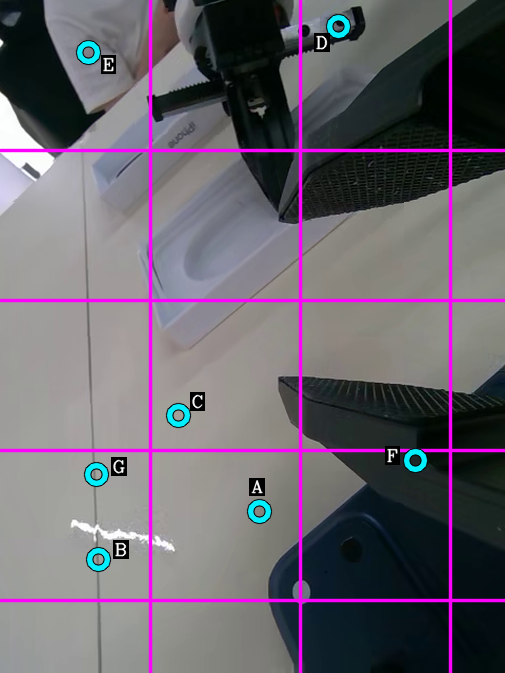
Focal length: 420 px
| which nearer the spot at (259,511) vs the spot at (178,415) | spot at (259,511) |
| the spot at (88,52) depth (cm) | 88.2 |
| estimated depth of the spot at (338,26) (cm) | 22.3 |
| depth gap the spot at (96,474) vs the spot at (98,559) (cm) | 3.1 |
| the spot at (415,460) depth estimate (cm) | 5.9 |
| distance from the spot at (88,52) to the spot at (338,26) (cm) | 89.1 |
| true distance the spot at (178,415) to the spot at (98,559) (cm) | 7.6 |
